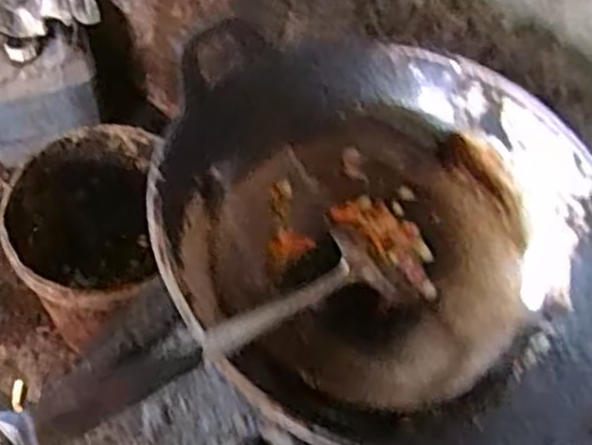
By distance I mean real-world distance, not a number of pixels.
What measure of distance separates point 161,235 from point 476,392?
0.325 metres

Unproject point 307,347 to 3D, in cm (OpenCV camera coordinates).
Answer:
(0.8, 12.0, 75.0)

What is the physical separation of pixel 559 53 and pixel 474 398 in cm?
48.4

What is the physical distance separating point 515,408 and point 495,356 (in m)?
0.061

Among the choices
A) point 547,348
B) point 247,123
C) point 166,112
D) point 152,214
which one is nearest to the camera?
point 152,214

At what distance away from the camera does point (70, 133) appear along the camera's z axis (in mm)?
1247

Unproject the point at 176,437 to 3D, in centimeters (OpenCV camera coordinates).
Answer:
(-12.4, 21.7, 77.2)

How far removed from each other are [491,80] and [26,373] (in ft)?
3.420

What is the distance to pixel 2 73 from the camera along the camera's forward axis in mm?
1399

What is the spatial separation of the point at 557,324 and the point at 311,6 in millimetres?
645

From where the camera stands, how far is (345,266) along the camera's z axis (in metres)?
0.733

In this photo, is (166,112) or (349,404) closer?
(349,404)

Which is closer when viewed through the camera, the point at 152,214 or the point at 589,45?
the point at 152,214

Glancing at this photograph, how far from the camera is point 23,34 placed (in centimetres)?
134.0

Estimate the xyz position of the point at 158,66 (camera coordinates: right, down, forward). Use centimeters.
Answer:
(-31.5, -35.7, 164.2)

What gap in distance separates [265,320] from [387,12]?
24.11 inches

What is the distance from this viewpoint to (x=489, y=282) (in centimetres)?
79.4

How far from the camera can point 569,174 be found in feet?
2.649

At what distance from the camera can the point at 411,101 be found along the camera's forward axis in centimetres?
86.1

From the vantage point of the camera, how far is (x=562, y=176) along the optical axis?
81.2cm

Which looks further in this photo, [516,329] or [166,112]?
[166,112]

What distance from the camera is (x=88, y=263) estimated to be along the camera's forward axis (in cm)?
153.2

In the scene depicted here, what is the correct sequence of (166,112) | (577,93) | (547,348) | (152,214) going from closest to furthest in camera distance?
(152,214)
(547,348)
(577,93)
(166,112)
